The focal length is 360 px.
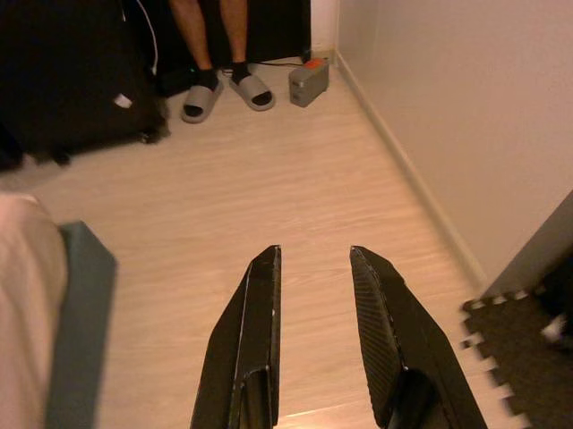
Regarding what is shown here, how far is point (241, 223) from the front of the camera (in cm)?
106.5

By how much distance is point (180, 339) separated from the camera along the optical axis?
860 mm

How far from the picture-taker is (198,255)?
1003mm

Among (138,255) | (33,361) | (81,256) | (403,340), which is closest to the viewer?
(403,340)

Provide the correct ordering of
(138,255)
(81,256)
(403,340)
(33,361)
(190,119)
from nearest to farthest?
1. (403,340)
2. (33,361)
3. (81,256)
4. (138,255)
5. (190,119)

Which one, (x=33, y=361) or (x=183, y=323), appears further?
(x=183, y=323)

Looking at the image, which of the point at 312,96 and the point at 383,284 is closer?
the point at 383,284

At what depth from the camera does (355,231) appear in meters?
1.021

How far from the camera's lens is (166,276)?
0.967 meters

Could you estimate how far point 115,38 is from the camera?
1.020 metres

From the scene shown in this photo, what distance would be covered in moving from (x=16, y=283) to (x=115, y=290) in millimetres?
369

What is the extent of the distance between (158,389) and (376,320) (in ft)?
2.805

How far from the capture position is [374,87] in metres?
1.207

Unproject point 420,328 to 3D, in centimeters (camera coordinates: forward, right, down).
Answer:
(7.6, 2.7, 2.4)

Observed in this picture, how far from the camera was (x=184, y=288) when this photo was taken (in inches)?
37.03

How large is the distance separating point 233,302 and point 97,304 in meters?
0.906

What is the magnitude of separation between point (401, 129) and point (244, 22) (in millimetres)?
695

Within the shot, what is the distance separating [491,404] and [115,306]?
0.868m

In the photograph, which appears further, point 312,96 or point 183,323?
point 312,96

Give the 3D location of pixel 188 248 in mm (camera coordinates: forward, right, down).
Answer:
(1021, -271, 101)

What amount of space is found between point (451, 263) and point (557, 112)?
1.543 ft

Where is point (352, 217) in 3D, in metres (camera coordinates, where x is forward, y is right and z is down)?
(1.053, 0.185, 0.017)

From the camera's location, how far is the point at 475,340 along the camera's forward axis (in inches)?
31.89
